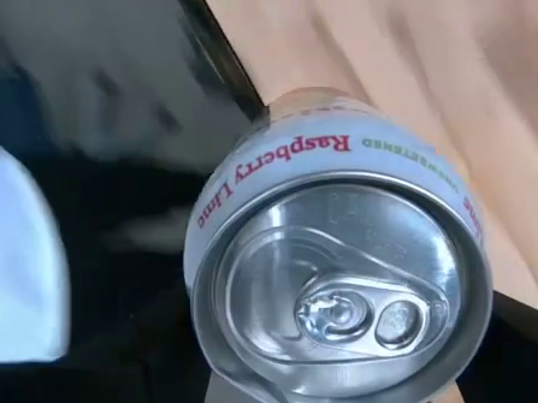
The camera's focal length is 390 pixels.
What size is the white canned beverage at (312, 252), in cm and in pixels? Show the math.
Actual size ≈ 6.6 cm
Edge pixels: (207, 184), (472, 355)
Size in the image = √((472 - 207)² + (355 - 184)²) = 315 px
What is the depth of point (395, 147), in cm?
7.4
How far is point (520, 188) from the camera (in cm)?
29.5
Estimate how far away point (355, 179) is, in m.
0.069
